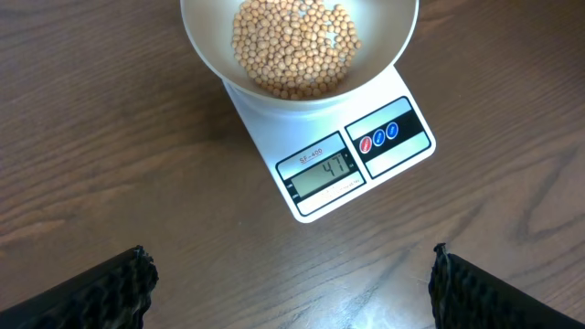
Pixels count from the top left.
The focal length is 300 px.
side-to-side offset of the bowl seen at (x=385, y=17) from fingertips
Measure in inches. Format: JSON Count right as positive. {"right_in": 3}
Is the white scale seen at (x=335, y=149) less than 4 in from where the fingers end? Format: JSON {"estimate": false}
Are the gripper fingertips closer than 3 in to the display seen at (x=332, y=169)? Format: JSON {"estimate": false}
What depth does the camera see the bowl at in inches? Format: JSON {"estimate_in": 9}
